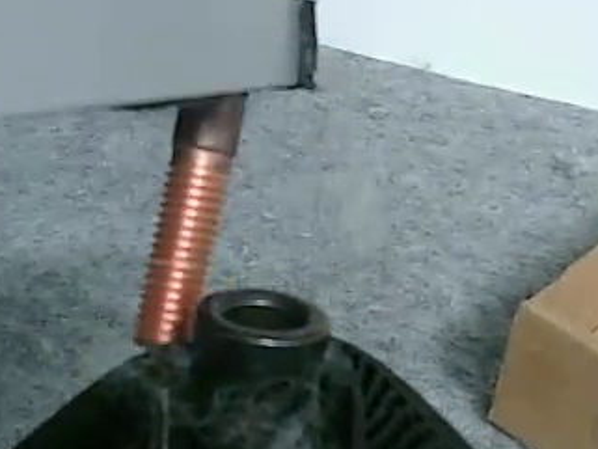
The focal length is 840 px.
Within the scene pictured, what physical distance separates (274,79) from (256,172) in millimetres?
284

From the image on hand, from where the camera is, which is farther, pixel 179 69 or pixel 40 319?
pixel 40 319

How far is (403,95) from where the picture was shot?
470mm

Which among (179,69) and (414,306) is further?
(414,306)

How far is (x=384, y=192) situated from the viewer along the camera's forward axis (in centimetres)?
39.0

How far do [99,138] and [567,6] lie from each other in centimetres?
25.5

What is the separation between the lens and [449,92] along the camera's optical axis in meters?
0.47

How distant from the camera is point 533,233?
14.47 inches

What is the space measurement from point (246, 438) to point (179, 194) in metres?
0.04

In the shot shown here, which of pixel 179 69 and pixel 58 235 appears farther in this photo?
pixel 58 235

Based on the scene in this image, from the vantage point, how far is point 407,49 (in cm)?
50.3

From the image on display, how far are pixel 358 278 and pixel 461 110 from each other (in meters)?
0.16

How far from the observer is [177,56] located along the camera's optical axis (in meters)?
0.09

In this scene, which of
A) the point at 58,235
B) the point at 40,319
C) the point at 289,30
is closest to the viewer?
the point at 289,30

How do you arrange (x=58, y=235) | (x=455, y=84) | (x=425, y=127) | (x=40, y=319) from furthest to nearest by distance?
(x=455, y=84) > (x=425, y=127) > (x=58, y=235) > (x=40, y=319)

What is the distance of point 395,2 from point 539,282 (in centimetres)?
22.0

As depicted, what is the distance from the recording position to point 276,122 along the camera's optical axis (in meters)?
0.44

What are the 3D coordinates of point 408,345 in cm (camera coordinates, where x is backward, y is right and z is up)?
(-30.6, 4.0, -4.4)

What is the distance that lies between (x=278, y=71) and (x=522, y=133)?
0.35 metres

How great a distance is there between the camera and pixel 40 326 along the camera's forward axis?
1.005 ft

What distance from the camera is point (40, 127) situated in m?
0.43

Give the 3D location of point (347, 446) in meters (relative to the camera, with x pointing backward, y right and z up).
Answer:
(-0.109, 0.006, -0.029)

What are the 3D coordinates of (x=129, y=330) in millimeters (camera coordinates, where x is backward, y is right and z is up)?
(-307, -62, -39)
